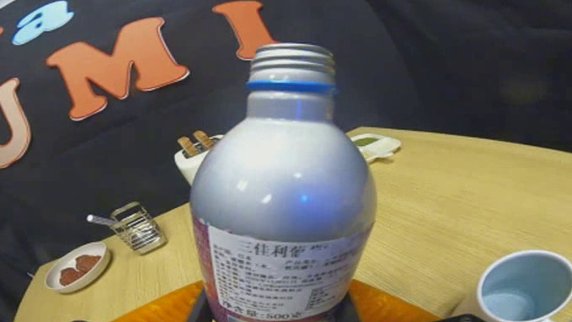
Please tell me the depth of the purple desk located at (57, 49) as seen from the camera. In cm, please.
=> purple desk not visible
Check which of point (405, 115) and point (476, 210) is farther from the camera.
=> point (405, 115)
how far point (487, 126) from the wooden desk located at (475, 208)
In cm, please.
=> 47.5 centimetres
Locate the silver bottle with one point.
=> (283, 208)
